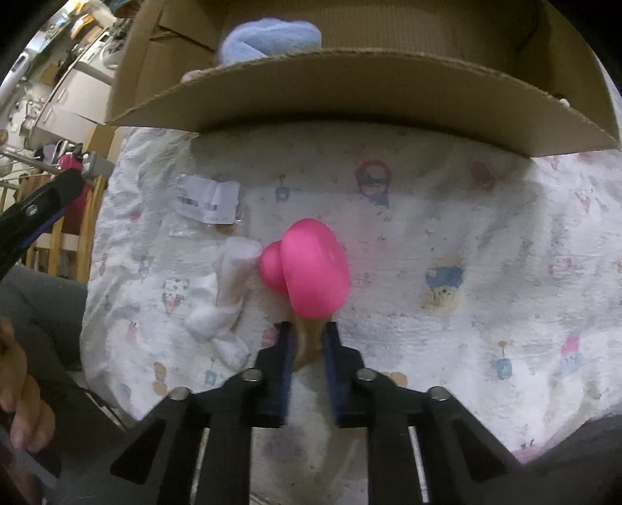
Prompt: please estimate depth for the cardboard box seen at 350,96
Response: It's about 91 millimetres away.

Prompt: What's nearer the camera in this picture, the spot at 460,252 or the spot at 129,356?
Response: Closer: the spot at 460,252

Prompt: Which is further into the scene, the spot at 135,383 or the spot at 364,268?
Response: That's the spot at 135,383.

